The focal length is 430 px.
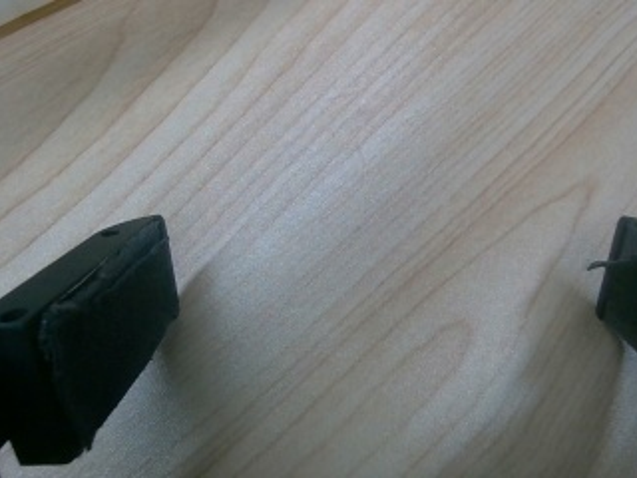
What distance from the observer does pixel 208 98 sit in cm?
12.0

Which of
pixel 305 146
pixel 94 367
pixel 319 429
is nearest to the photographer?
pixel 94 367

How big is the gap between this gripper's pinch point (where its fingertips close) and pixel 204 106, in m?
0.066

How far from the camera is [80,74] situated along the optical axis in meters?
0.126

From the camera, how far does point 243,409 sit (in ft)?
0.288

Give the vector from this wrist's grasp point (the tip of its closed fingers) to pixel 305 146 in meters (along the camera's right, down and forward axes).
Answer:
(-0.023, -0.030, 0.000)

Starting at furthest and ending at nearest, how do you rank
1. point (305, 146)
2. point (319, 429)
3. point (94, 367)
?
point (305, 146) > point (319, 429) > point (94, 367)

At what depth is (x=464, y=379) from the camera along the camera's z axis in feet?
0.283

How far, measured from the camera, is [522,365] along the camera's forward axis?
8.6 cm

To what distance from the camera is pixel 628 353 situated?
8.6 cm

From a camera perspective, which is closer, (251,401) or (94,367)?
(94,367)

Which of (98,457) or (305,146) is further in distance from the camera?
(305,146)

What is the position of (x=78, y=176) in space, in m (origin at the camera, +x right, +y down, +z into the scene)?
(-0.060, -0.016, 0.112)

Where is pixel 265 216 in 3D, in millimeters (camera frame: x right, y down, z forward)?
(-12, -5, 104)

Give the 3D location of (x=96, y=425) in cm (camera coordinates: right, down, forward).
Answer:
(-3.1, 2.6, 6.3)

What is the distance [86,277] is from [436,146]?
83 mm

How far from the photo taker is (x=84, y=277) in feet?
0.212

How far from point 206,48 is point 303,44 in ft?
0.093

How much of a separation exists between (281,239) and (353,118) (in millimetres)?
39

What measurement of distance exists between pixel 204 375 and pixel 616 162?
111mm

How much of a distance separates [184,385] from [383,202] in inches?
2.34

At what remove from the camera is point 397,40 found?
12.4 centimetres

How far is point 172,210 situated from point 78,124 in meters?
0.039

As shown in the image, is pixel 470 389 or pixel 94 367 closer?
pixel 94 367

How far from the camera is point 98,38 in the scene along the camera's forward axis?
0.430ft

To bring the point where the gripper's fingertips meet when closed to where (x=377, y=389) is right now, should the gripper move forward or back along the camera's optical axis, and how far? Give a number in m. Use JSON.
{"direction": "back", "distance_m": 0.024}

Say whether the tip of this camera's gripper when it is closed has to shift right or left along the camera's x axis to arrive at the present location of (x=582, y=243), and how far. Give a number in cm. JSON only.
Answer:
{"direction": "right", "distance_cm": 4.2}
